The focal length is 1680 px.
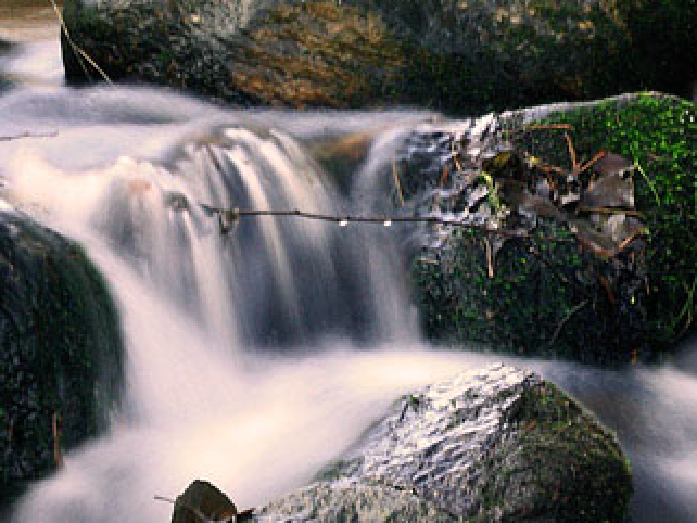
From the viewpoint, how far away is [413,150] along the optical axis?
222 inches

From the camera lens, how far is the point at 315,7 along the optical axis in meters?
6.35

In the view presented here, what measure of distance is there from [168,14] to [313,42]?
2.10 feet

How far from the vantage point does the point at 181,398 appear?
497 cm

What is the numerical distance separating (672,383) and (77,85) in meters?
2.95

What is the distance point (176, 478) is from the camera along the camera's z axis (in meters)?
4.59

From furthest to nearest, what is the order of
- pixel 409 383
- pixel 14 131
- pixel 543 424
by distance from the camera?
pixel 14 131, pixel 409 383, pixel 543 424

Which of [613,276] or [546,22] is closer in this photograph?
[613,276]

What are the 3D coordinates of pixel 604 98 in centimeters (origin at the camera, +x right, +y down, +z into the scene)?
(89, -56, 581)

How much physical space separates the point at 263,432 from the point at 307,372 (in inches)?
18.2

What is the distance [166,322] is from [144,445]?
0.50 metres

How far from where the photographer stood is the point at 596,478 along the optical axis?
13.0 feet

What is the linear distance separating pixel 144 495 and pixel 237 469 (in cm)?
26

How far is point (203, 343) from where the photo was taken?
16.9 feet

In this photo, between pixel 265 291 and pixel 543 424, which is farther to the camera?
pixel 265 291

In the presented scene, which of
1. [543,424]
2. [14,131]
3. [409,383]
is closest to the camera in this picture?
[543,424]

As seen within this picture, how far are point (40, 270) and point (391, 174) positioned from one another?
1.33 metres

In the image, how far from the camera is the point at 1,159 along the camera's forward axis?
5733mm

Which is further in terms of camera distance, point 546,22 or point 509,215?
point 546,22

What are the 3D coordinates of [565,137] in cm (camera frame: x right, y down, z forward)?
(70, -40, 538)

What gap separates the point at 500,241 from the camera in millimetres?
5260

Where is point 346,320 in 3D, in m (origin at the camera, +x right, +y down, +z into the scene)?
(-0.01, 0.19, 5.35)

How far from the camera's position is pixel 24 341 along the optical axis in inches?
184
